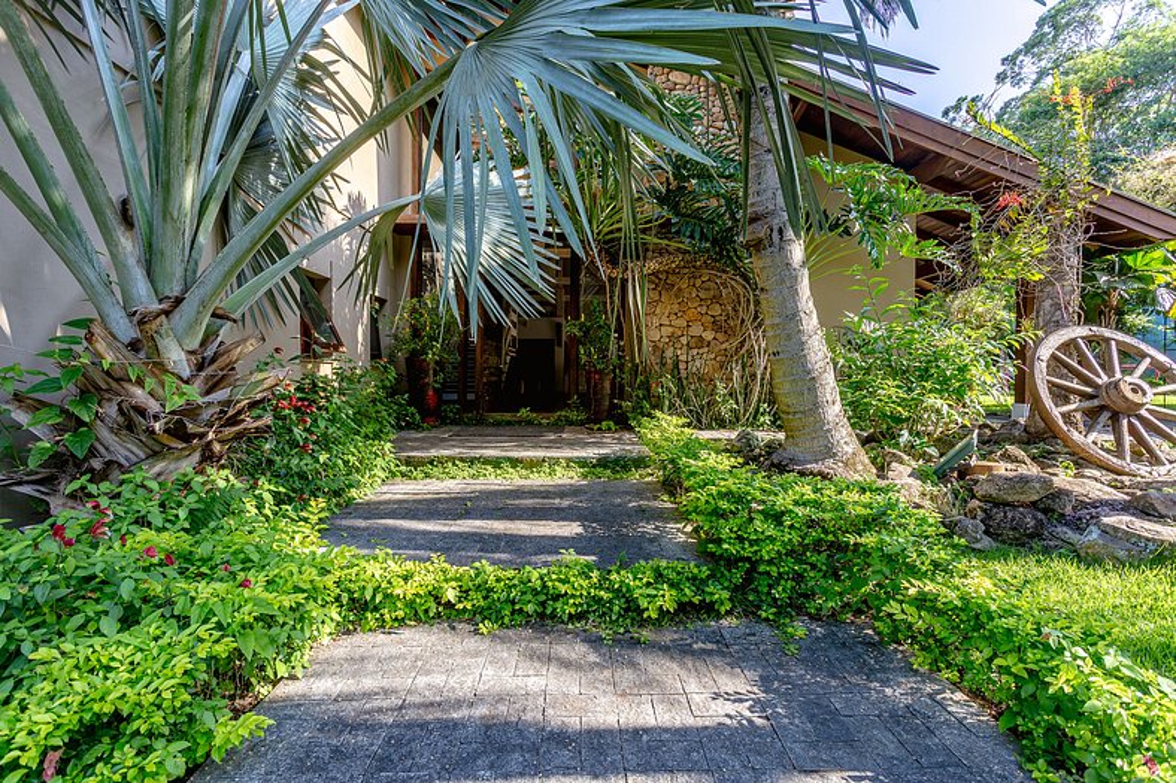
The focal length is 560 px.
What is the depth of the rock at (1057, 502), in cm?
386.7
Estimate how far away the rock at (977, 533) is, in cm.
369.5
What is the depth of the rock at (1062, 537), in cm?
362.8
